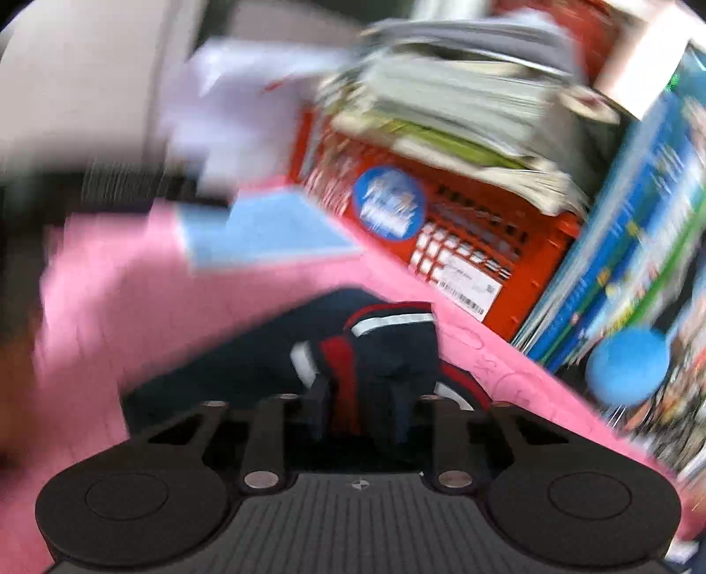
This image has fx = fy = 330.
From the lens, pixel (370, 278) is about 30 centimeters away.
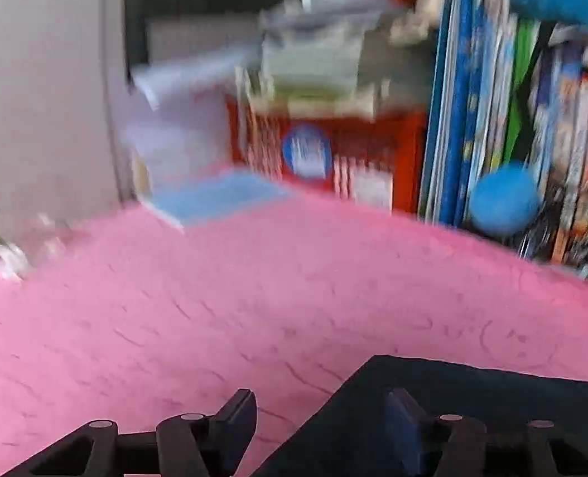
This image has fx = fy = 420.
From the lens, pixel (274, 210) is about 50 centimeters away.
